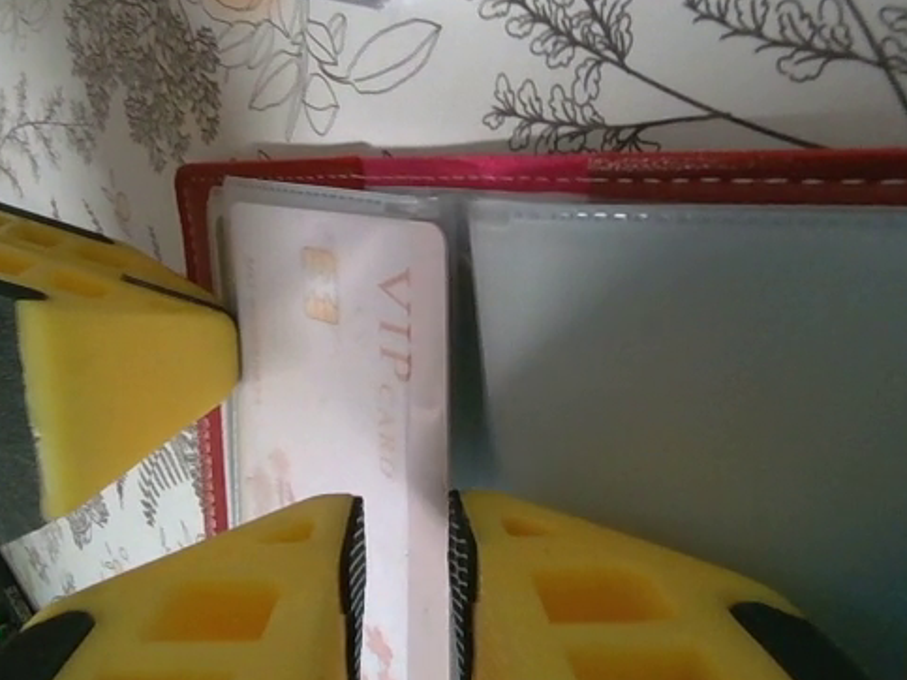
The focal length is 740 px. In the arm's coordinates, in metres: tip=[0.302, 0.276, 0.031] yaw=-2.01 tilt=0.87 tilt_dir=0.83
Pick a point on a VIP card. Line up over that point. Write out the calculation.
VIP card: pixel (355, 359)
Going straight down, the gripper lands at: (430, 512)
Error right in the image ≈ -0.016 m
Error up in the image ≈ 0.017 m
Image right, in the arm's axes = (cos(yaw), sin(yaw)) = (cos(-2.01), sin(-2.01)) = (-0.425, -0.905)
Image up, in the arm's axes = (-sin(yaw), cos(yaw)) = (0.905, -0.425)
Move = error right × image right + error up × image up = -0.016 × (-0.425, -0.905) + 0.017 × (0.905, -0.425) = (0.022, 0.007) m
New position = tip + move = (0.302, 0.276) + (0.022, 0.007) = (0.324, 0.283) m
Distance to move = √(0.022² + 0.007²) = 0.023 m
Lined up already (within 0.02 m)? 0.023 ≥ 0.02, so no
